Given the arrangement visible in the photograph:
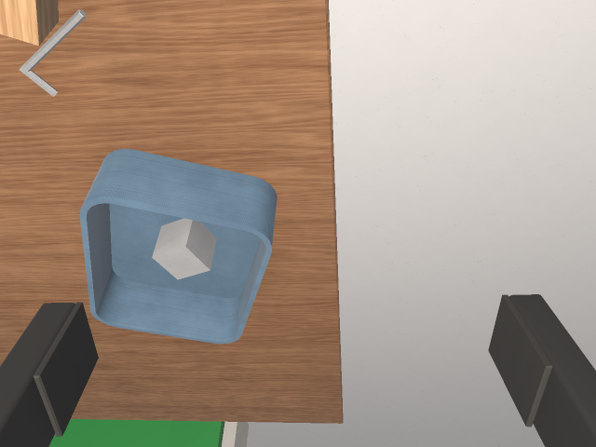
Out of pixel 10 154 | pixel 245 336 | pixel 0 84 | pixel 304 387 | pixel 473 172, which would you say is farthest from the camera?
pixel 473 172

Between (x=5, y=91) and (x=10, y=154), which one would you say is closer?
(x=5, y=91)

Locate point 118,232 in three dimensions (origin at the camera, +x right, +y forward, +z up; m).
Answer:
(-0.200, 0.542, -0.010)

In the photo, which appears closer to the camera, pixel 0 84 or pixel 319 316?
pixel 0 84

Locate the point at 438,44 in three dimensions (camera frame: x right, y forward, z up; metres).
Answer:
(0.353, 1.222, 0.451)

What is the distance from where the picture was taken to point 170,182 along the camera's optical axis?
1.444 ft

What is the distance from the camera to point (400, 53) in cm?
124.5

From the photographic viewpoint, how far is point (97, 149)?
1.497 ft

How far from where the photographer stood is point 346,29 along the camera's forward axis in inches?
47.38

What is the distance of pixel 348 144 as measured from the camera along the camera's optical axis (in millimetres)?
1473

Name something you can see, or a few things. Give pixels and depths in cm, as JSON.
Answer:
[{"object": "bin", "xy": [134, 235], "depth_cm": 54.4}, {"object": "cube", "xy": [184, 248], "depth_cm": 48.7}, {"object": "hex key", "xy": [48, 48], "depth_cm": 37.5}]

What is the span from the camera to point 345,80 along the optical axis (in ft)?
4.298

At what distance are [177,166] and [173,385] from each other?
0.536m

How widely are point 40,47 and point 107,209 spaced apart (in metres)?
0.175

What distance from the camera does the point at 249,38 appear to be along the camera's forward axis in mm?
367

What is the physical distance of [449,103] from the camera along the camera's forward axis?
1.350 metres

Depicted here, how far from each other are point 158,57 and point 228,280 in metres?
0.300

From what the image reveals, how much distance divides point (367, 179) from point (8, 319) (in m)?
1.119
